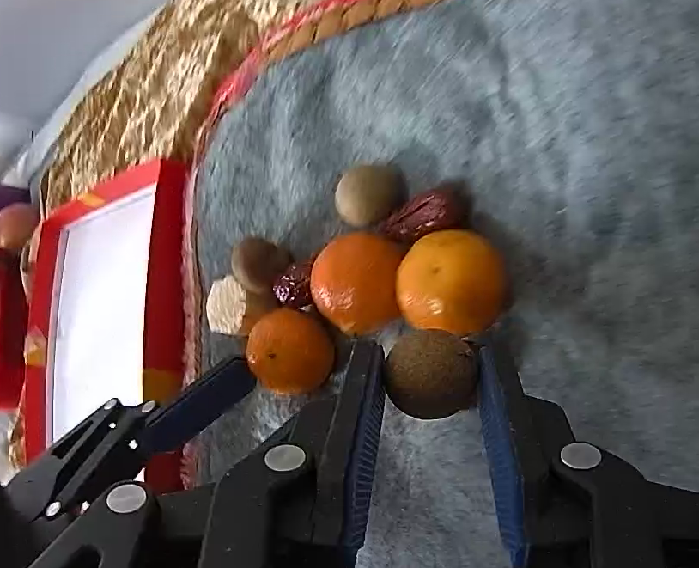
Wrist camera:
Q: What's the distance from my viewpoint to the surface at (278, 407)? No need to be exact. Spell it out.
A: twenty-three centimetres
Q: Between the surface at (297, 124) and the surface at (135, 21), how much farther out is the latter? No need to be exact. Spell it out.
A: twenty centimetres
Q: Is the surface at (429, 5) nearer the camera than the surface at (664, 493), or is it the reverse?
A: the surface at (664, 493)
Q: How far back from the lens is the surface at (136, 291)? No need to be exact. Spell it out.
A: thirty-three centimetres
